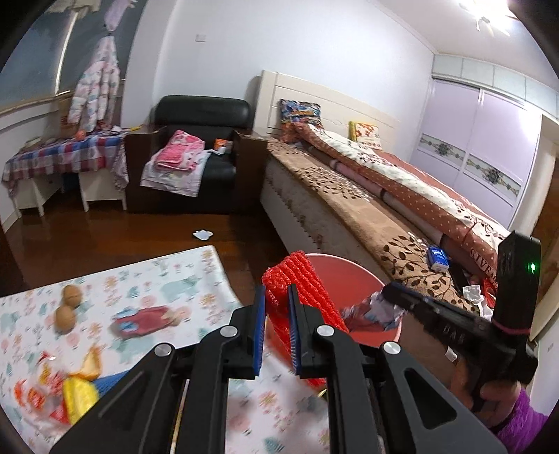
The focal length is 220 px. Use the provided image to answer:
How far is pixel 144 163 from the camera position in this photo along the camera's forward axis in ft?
3.514

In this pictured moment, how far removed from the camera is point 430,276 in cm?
44.3

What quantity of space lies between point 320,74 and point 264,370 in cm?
228.9

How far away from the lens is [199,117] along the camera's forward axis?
4.732 feet

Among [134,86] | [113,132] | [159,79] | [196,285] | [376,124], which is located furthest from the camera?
[376,124]

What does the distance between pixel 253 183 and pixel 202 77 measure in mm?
1157

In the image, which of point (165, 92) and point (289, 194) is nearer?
point (289, 194)

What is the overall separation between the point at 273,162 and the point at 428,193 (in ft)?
2.993

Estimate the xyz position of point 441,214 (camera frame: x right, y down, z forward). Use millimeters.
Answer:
(523, -73, 539)

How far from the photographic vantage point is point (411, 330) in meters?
0.419

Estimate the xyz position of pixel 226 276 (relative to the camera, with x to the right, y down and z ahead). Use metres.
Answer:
(-0.247, 0.191, 1.016)

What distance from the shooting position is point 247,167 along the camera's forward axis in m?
1.301

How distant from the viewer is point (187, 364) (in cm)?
6.2

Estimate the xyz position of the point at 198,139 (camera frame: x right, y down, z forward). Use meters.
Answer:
(-0.565, -0.691, 1.349)

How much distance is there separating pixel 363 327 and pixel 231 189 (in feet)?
4.141

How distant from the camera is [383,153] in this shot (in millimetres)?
1916

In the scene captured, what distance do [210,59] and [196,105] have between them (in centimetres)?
50.0

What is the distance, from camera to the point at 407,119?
2149mm

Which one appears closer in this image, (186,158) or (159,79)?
(186,158)

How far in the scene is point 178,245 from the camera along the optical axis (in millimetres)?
1111

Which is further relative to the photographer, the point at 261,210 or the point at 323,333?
the point at 261,210

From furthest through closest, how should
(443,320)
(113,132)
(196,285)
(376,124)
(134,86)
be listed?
(376,124), (134,86), (113,132), (196,285), (443,320)

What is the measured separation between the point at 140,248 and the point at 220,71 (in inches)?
62.55
